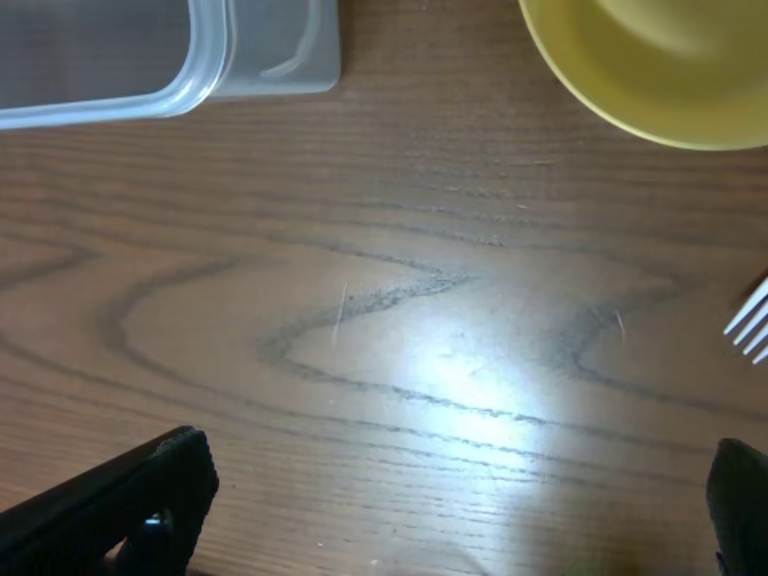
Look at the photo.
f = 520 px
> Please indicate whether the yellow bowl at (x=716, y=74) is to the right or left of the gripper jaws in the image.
right
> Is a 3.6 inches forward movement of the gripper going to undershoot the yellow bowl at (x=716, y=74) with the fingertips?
yep
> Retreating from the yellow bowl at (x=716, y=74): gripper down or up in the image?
down
